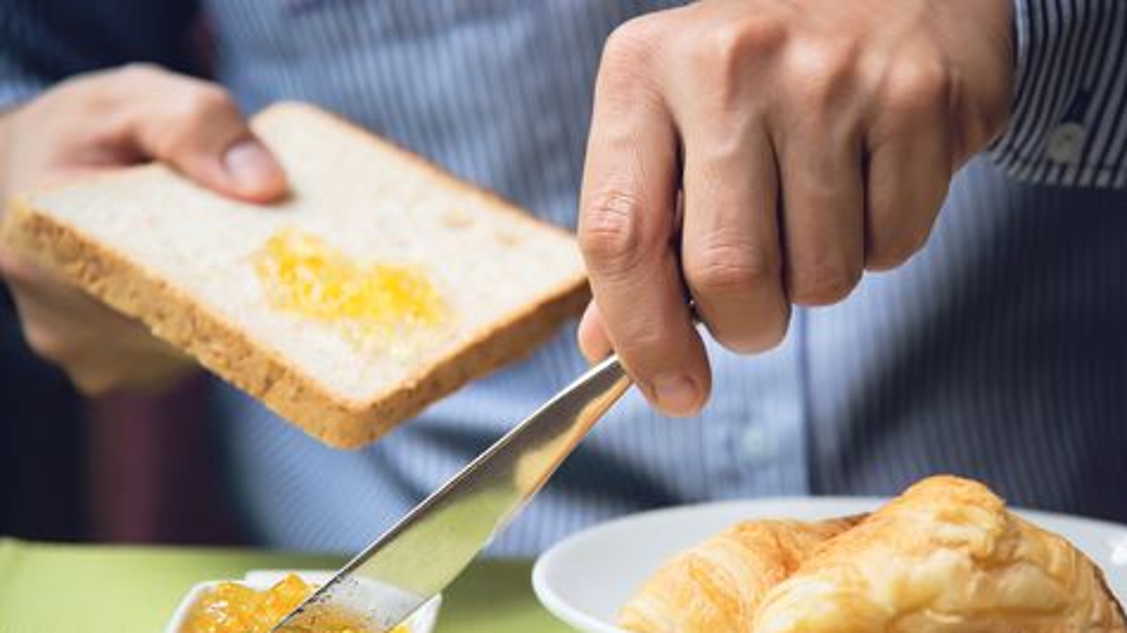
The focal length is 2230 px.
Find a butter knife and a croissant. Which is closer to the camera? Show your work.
Butter knife: pixel (459, 518), depth ≈ 61.0 cm
Croissant: pixel (945, 596), depth ≈ 55.3 cm
Compare the depths: 55.3 < 61.0
Answer: croissant
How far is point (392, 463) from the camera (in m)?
0.88
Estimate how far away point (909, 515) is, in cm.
56.5
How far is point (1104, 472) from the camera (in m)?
0.85
